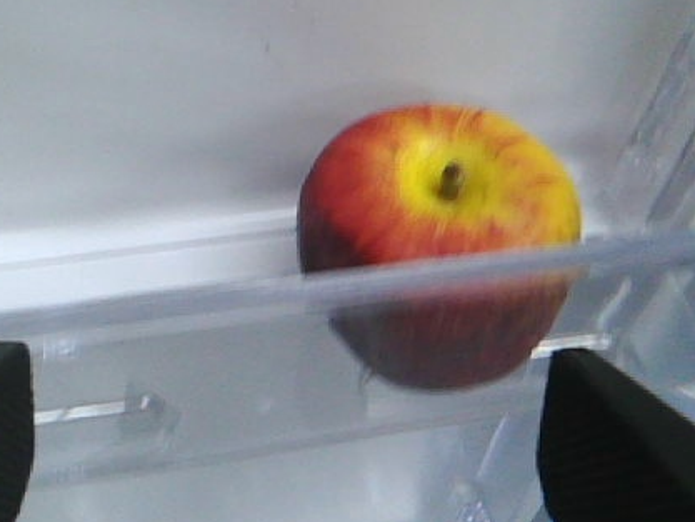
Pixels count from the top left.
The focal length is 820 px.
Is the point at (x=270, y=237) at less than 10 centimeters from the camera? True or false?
false
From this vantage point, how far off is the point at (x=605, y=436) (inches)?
4.1
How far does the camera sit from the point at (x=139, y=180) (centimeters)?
24.9
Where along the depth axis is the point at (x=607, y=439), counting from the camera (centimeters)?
10.4
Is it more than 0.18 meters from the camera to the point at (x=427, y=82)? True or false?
true
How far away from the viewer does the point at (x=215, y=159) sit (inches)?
9.8
